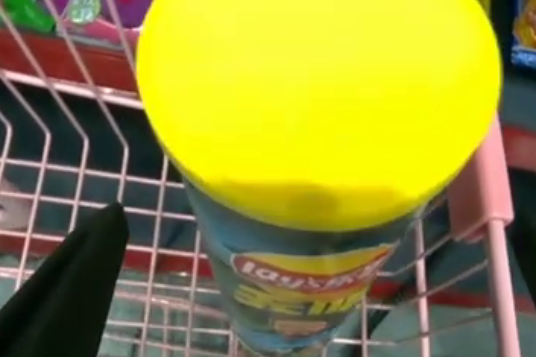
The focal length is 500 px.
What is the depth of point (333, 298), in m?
0.143
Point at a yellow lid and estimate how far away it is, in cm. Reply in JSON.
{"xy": [321, 64], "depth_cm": 9.4}
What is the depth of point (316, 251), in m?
0.103
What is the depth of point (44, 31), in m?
0.407
